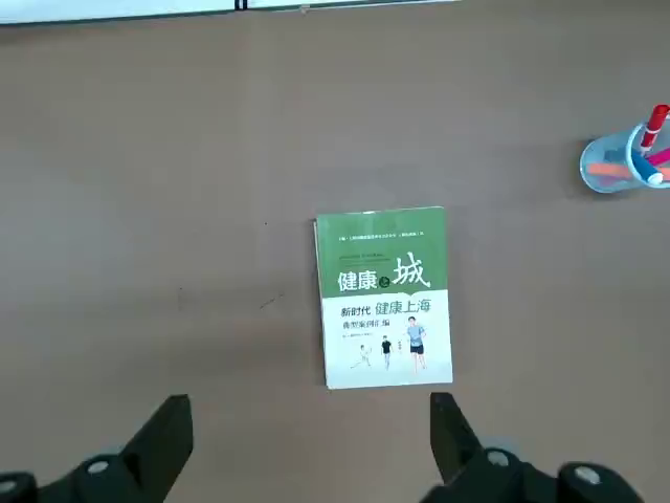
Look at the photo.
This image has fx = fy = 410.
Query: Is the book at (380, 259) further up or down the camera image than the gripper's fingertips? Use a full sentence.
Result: In the camera image, the book at (380, 259) appears further up.
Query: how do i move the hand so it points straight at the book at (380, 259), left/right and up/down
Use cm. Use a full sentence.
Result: Relative to where the gripper currently aims, the book lies 6.7cm to the right and 0.0cm up.
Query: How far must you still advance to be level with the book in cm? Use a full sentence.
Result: The forward distance from the fingertips along the gripper's axis to the book is 39.8cm.
